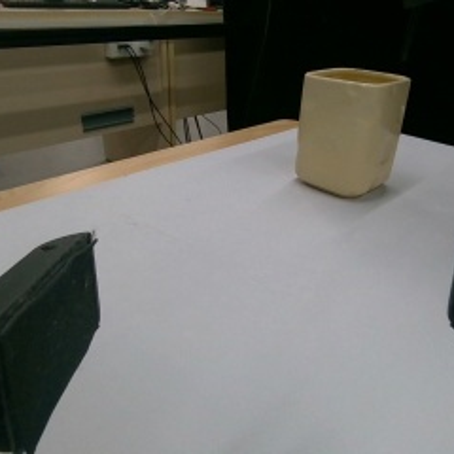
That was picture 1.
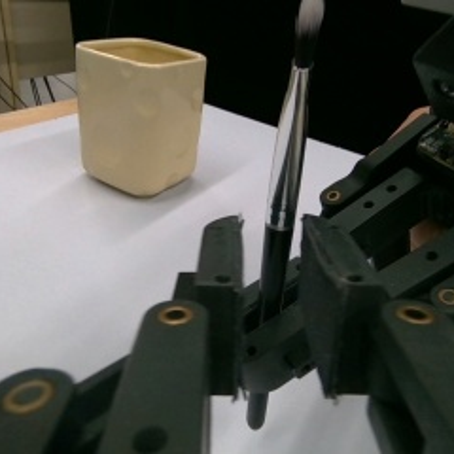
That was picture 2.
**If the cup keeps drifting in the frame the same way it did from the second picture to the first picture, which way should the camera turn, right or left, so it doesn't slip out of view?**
Right

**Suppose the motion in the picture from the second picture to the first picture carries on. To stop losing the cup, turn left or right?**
Right

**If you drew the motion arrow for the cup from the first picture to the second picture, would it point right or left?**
Left

